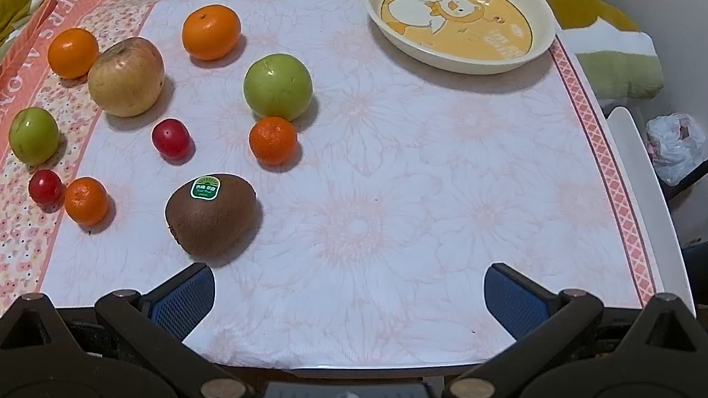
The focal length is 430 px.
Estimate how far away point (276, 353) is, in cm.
24.3
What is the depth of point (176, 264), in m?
0.278
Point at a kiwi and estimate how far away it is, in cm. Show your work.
Location: (211, 214)
Opposite edges: (189, 182), (236, 241)
Apparent size = √((236 − 189)² + (241 − 182)²) = 75 px
Real size ≈ 4.9 cm
Distance from the camera = focal length × real size / apparent size = 430 × 4.9 / 75 = 28.1 cm
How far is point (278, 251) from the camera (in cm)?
28.5
